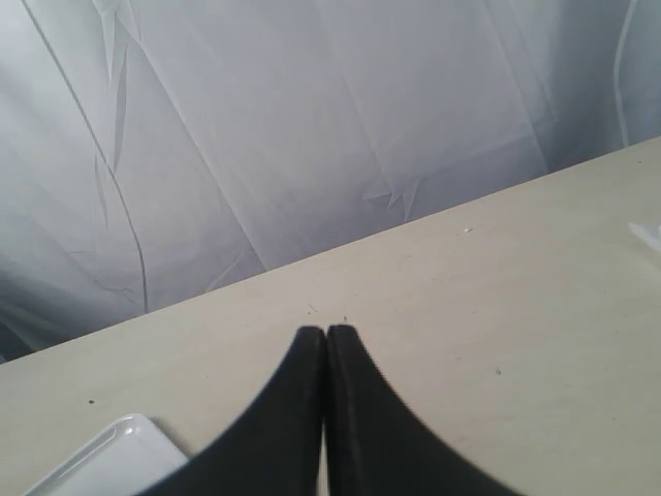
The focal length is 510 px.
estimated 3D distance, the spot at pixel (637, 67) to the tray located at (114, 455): 30.3 inches
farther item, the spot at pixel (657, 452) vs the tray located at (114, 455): The tray located at (114, 455)
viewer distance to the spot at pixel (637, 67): 27.0 inches
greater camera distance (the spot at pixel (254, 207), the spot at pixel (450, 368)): The spot at pixel (254, 207)
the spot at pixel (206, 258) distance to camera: 33.7 inches
